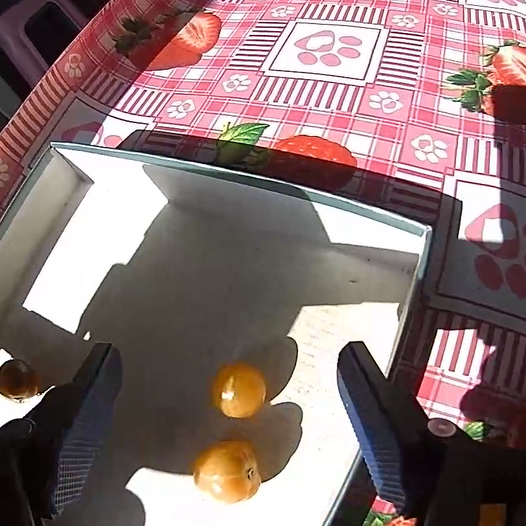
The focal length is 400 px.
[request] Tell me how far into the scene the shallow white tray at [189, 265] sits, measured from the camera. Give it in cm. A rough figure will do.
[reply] 19 cm
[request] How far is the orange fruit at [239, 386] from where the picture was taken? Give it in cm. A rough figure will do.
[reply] 14 cm
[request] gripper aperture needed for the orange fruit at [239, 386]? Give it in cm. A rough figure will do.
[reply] 2 cm
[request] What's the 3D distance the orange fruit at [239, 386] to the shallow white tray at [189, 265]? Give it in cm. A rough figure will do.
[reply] 7 cm
